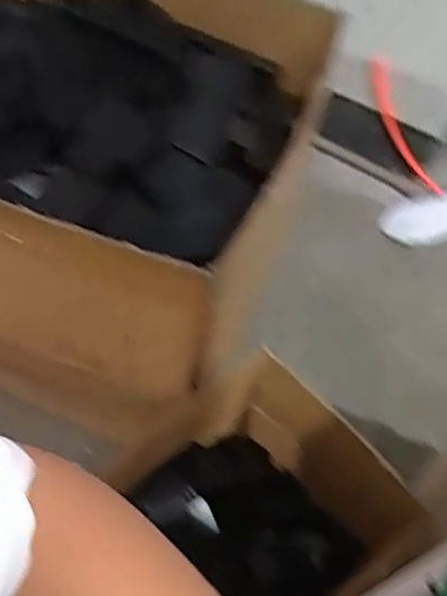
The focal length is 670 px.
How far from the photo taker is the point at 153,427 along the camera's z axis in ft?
3.020

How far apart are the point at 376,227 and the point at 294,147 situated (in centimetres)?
63.6

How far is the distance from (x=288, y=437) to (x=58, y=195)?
516 mm

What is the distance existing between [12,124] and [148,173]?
18.9 cm

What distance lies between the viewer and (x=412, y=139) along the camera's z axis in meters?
1.542

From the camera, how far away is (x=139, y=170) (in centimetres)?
84.8

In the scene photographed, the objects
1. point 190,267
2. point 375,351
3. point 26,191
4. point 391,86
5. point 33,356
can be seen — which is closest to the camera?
point 190,267

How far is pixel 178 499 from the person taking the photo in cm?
98.8

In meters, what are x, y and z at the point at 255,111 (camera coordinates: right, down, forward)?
(0.036, -0.239, 0.954)

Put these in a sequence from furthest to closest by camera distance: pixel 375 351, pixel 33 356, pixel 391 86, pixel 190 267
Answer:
pixel 391 86 → pixel 375 351 → pixel 33 356 → pixel 190 267

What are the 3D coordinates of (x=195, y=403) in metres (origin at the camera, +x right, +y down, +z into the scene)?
(-0.041, 0.149, 0.919)

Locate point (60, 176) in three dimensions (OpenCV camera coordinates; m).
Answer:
(-0.204, -0.145, 0.845)

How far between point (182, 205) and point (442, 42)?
897 mm

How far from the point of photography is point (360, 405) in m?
1.264

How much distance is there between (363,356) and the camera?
129.4cm

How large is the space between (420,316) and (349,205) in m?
0.270

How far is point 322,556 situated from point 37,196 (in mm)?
670

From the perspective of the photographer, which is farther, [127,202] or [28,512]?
[127,202]

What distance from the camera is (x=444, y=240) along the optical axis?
1496 millimetres

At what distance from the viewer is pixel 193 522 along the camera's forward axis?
100.0 cm

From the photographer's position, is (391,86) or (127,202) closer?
(127,202)

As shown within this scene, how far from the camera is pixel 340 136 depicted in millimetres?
1476

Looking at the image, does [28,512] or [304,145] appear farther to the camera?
[304,145]
